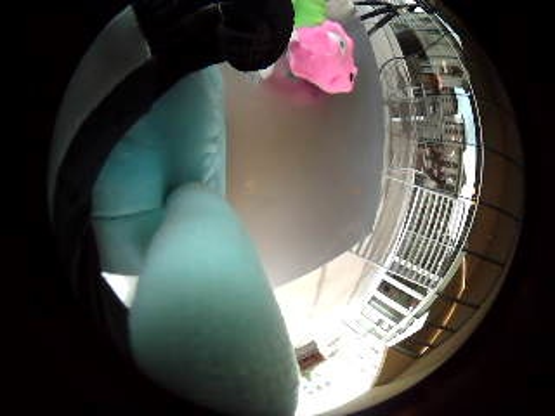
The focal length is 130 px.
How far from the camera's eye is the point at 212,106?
9.4cm

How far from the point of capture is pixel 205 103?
0.291 ft
